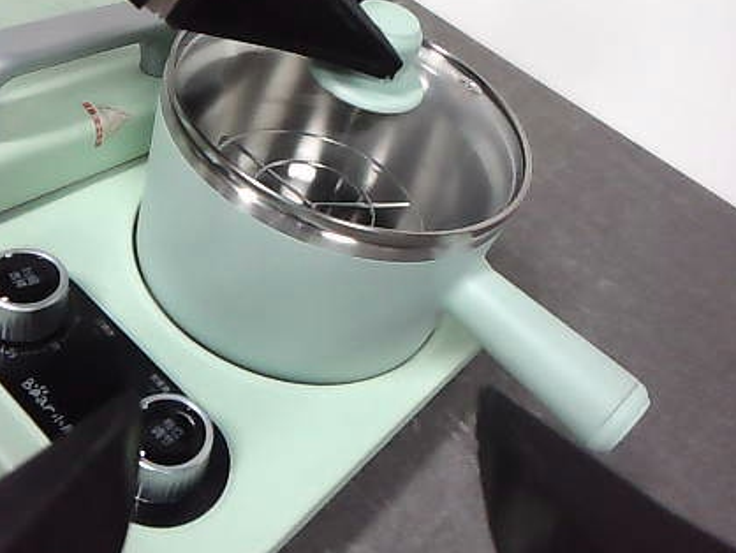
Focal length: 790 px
A string stretched from the pot at (294, 284) to the spot at (506, 150) would measure 11.8 cm.
The z-distance from the camera to the pot at (294, 284) is 29.4 cm.
Checking the spot at (50, 108) against the spot at (83, 536), the farther from the camera turns out to be the spot at (50, 108).
The estimated depth of the spot at (147, 376) from the camera is 31.2 cm.
The z-distance from the camera to the spot at (506, 150) is 34.8 cm.
